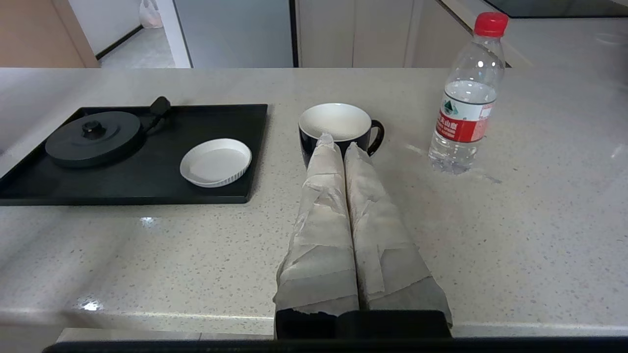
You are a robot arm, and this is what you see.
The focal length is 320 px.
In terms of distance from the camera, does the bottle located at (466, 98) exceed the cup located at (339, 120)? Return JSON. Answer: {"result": false}
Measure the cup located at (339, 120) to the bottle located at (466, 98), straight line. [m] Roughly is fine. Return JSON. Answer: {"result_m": 0.17}
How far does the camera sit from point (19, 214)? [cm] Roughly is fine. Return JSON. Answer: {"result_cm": 41}
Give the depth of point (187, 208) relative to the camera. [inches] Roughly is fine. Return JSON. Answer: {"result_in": 16}
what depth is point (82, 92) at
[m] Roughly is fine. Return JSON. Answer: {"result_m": 0.64}
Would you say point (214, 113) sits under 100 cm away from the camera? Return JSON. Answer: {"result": true}
